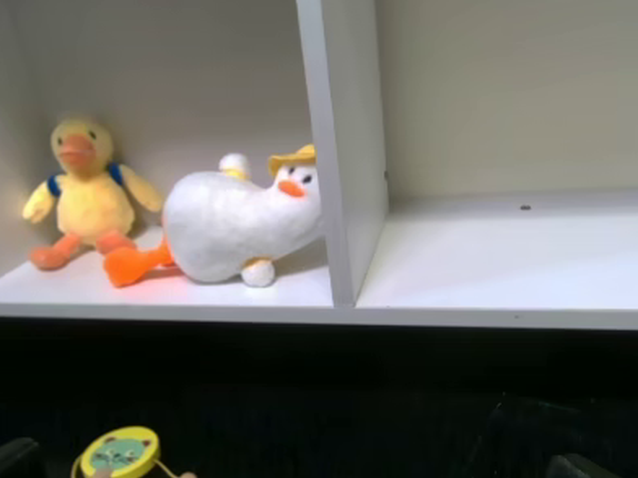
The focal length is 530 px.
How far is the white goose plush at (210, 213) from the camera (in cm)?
35.8
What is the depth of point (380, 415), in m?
0.367
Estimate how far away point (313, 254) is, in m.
0.390
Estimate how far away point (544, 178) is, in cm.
45.6
